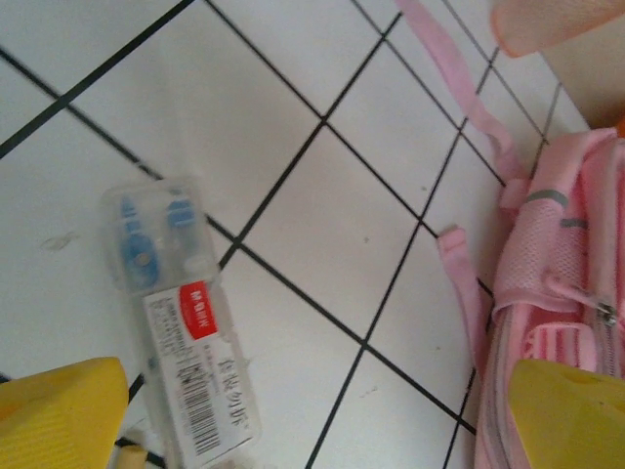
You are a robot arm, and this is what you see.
**Question:** how far left-right is the pencil case @ (178, 323) relative to the hand
Measure in centimetres.
**Answer:** left by 5.7 cm

**Question:** How much does the wrist need to advance for the fingertips to be even with the pencil case @ (178, 323)? Measure in centimetres.
**Answer:** 5.9 cm

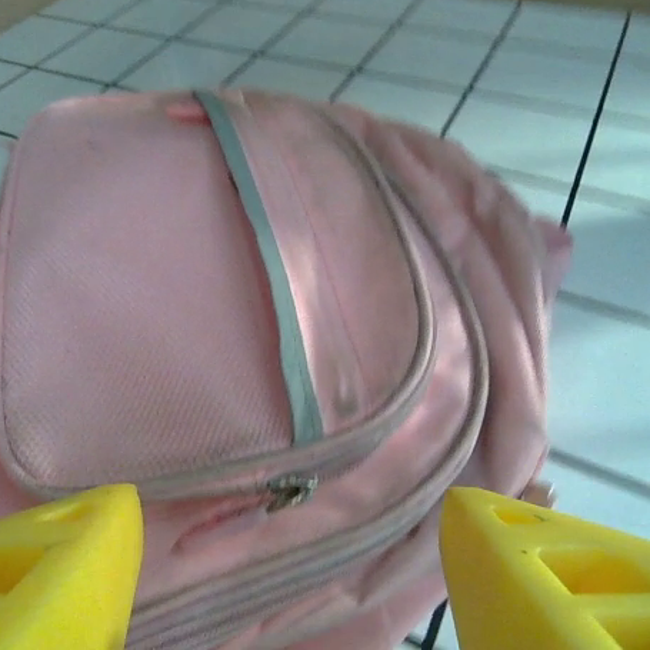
**Question:** how far left-right is the backpack @ (186, 280) relative to the hand
Measure in centimetres.
**Answer:** left by 3.5 cm

**Question:** How much does the wrist need to advance for the fingertips to be even with the backpack @ (186, 280)? Measure in centimetres.
**Answer:** 11.1 cm

